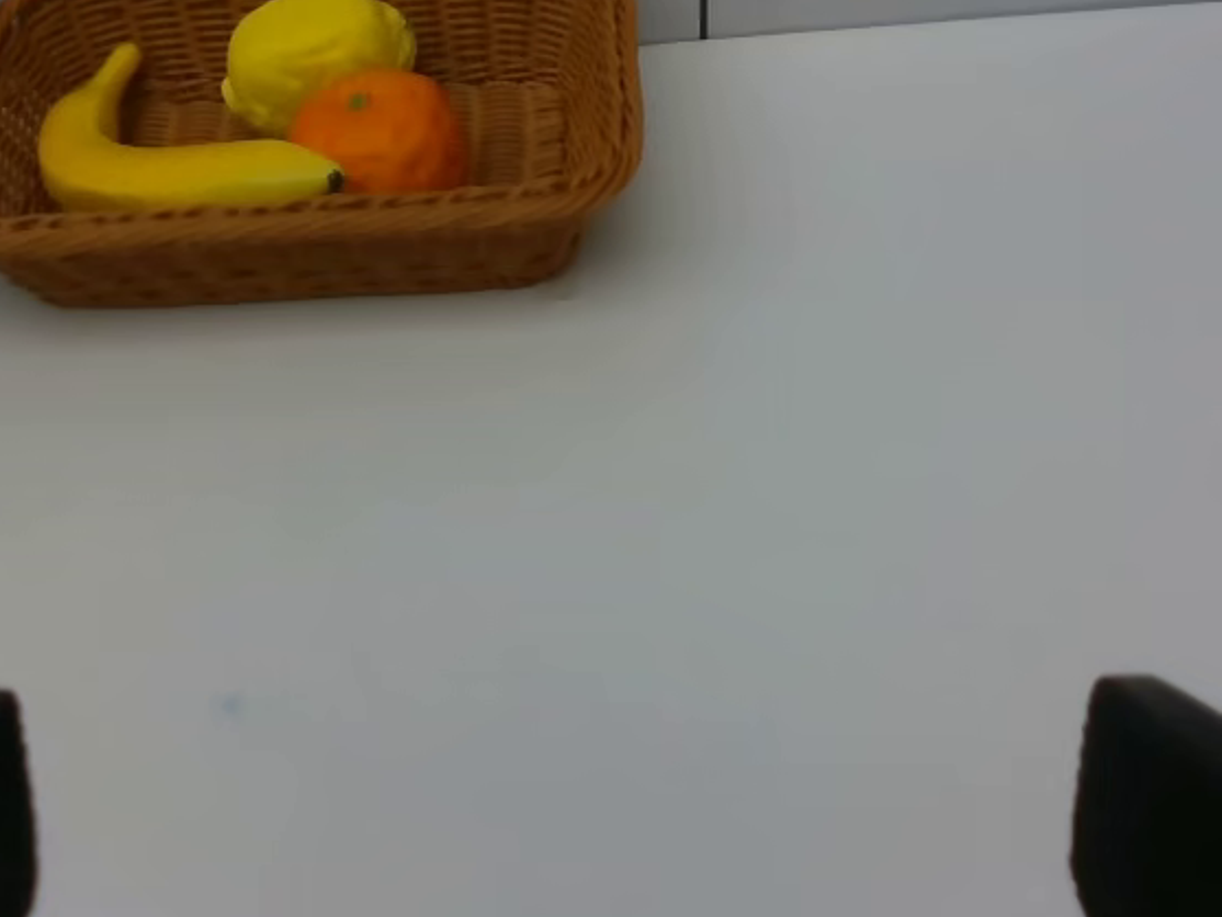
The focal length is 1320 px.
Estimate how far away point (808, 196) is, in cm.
58.4
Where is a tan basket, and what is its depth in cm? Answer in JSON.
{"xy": [527, 27], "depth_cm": 63.3}
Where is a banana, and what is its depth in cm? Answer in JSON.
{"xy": [93, 170], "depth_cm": 55.2}
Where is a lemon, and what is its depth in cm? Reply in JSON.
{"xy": [308, 38], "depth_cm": 56.6}
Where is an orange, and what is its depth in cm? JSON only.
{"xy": [385, 126], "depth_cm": 53.1}
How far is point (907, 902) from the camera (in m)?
0.372
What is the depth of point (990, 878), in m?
0.374
